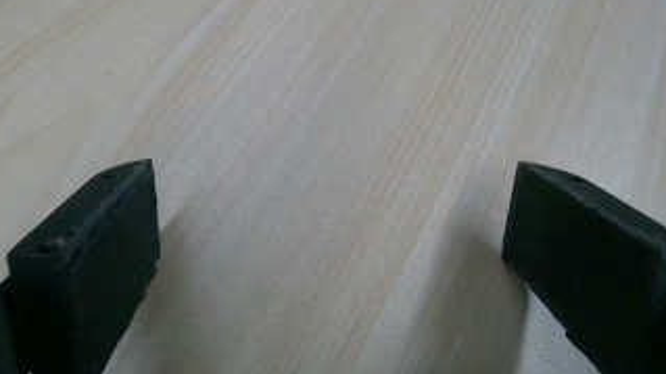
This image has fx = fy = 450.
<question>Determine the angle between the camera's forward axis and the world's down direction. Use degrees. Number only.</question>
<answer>25</answer>
